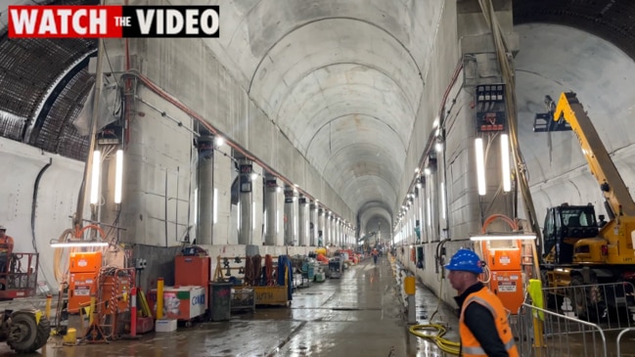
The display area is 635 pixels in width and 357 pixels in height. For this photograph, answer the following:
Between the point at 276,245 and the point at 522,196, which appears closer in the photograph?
the point at 522,196

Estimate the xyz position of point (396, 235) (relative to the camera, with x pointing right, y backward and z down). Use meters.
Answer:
(9.59, -59.12, 6.87)

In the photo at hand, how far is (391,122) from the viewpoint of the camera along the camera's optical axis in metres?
30.3

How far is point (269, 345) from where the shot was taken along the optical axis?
8875 mm

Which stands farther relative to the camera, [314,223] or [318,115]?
[314,223]

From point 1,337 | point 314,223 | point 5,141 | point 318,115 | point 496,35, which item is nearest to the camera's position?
point 1,337

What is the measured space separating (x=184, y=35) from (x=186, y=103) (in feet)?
6.48

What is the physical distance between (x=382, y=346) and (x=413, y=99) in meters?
15.4

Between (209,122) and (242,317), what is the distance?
22.1 ft

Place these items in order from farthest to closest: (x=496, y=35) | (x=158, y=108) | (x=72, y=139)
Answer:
(x=72, y=139)
(x=158, y=108)
(x=496, y=35)

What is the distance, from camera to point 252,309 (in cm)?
1407

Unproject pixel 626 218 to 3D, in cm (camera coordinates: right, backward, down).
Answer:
(667, -1055, 87)

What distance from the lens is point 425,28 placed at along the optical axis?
50.9ft

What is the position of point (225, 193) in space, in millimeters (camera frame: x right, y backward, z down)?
(-3355, -17828, 535)

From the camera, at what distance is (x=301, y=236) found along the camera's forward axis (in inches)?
1289

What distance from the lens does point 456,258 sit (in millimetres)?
3512

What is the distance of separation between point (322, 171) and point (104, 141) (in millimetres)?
29928

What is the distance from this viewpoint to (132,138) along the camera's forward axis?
470 inches

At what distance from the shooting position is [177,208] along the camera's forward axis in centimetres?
1394

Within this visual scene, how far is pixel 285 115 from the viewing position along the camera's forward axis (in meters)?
26.3

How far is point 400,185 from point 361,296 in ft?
87.7

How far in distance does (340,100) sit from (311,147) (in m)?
6.49

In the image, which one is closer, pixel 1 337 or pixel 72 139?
pixel 1 337
